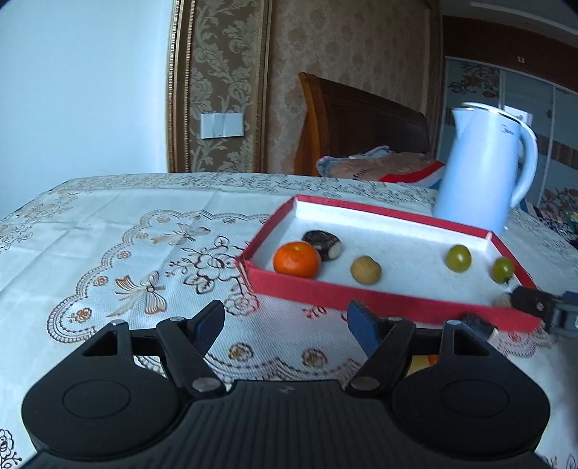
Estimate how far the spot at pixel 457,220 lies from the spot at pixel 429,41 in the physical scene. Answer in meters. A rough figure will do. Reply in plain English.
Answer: Going straight from the spot at pixel 429,41 to the spot at pixel 457,220 covers 2.80m.
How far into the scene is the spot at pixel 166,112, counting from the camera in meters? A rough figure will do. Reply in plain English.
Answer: The spot at pixel 166,112 appears at a camera distance of 0.73m.
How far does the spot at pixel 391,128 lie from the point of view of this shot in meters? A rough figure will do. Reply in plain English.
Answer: The spot at pixel 391,128 has a depth from the camera of 1.67m.
